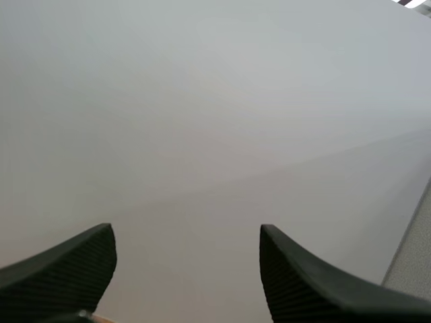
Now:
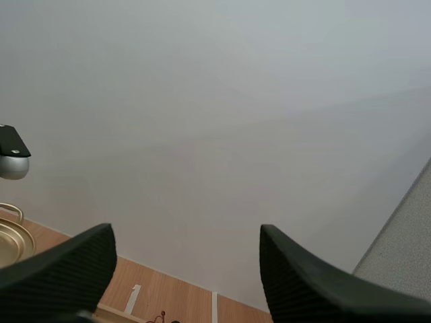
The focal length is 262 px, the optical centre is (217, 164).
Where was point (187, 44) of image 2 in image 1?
[178, 110]
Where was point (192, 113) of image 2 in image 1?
[185, 172]
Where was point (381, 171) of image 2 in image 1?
[373, 217]
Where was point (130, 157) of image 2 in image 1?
[126, 218]
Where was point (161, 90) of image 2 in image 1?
[154, 153]
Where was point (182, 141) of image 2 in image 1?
[176, 200]
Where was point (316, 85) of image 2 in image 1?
[299, 140]
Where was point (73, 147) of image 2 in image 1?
[70, 211]
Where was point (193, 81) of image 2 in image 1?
[185, 143]
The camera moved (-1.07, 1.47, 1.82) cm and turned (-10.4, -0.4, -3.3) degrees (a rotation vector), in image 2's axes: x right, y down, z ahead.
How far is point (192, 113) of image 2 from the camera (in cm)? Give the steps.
Same point in image 1: (185, 172)
Lens distortion: small
Without the rotation = (185, 172) rotated by (10.4, 0.4, 3.3) degrees = (187, 122)
Shift in y = 122 − 113 = 9 px, too small to triangulate
Depth ≈ 47.1 cm
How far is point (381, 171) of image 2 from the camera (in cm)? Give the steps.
Same point in image 1: (373, 217)
Lens distortion: small
Without the rotation = (373, 217) rotated by (10.4, 0.4, 3.3) degrees = (370, 178)
Shift in x = 370 − 381 = -11 px
Pixels from centre = 370 − 217 = 153 px
Depth = (focal length × move right − pixels from centre × move ahead) / shift = (262 × (-1.07) − 153 × 1.82) / (-11) = (-280.34 − 278.46) / (-11) = -558.8 / (-11) = 50.8 cm
